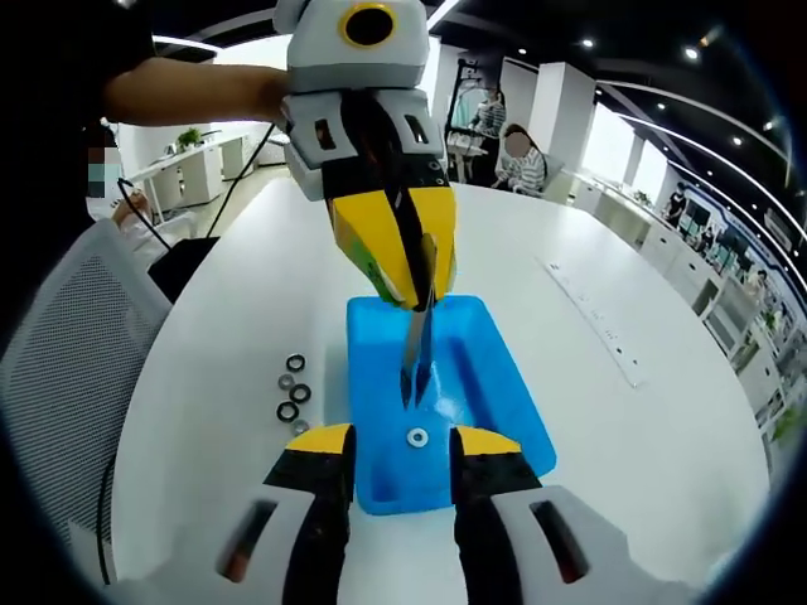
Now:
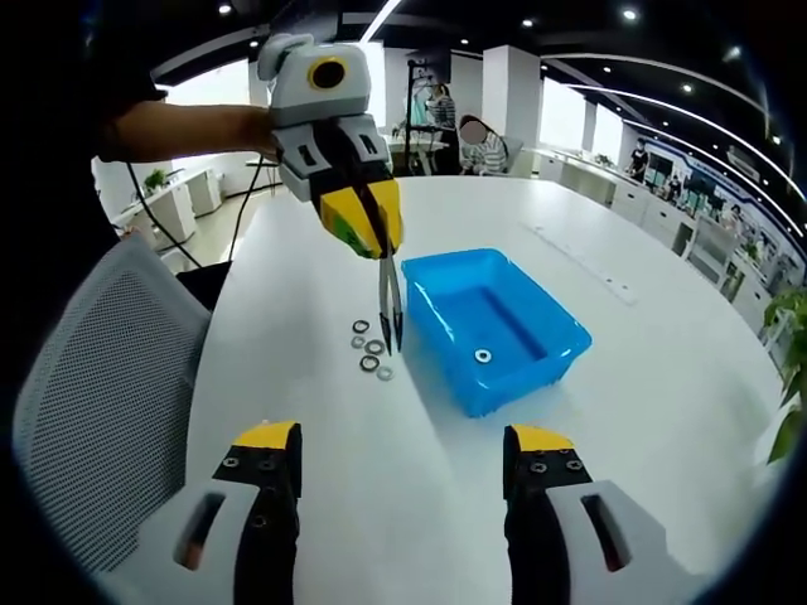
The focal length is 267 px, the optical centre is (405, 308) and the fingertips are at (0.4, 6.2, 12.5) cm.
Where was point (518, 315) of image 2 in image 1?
[485, 390]
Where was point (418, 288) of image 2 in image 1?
[352, 331]
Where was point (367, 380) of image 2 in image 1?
[279, 431]
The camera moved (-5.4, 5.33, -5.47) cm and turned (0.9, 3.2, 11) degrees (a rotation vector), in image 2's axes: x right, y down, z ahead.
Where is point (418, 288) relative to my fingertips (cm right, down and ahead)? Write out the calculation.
Same point in image 1: (352, 331)
Lens distortion: small
Corrected for the turn = (352, 331) rotated by (-0.9, -3.2, -11) degrees = (342, 347)
Disparity in x = 342 - 418 = -76 px
Pixels from centre = 342 - 405 = -63 px
Depth = (focal length × move right - pixels from centre × move ahead) / disparity = (267 × (-5.4) - (-63) × (-5.47)) / (-76) = (-1441.8 - 344.61) / (-76) = -1786.41 / (-76) = 23.5 cm
Right of the camera = (x - centre x) × depth / focal length = (418 - 405) × 23.5 / 267 = 1.1 cm
Down from the camera = (y - centre y) × depth / focal length = (288 - 308) × 23.5 / 267 = -1.8 cm
Offset = (right, down, depth) - fingertips = (1.1, -1.8, 23.5) - (0.4, 6.2, 12.5) = (0.7, -8.0, 11.0) cm
Between the fingers? no
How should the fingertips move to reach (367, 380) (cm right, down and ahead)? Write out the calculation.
Same point in image 1: (279, 431)
Lens distortion: too large to triangulate
Estimated depth ≈ 22.4 cm
Right of the camera ≈ -3.3 cm
Down from the camera ≈ 6.2 cm
Offset = (right, down, depth) - fingertips = (-3.3, 6.2, 22.4) - (0.4, 6.2, 12.5) = (-3.7, 0.0, 9.9) cm
Between the fingers? no
